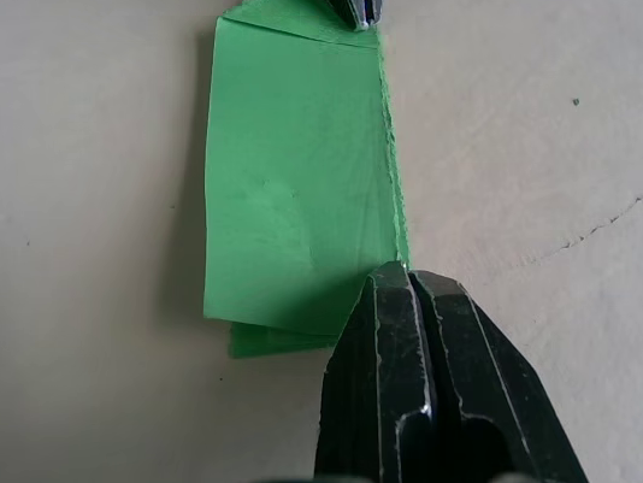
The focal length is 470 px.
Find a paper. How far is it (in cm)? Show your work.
Location: (306, 206)
Edges: (206, 166), (395, 166)
Size in the image = 395 - 206 = 189 px
Actual size: about 4.5 cm
Depth = focal length * actual size / size in the image = 470 * 4.5 / 189 = 11.2 cm
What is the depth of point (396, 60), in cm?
13.1
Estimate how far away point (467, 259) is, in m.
0.114
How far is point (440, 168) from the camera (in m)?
0.121
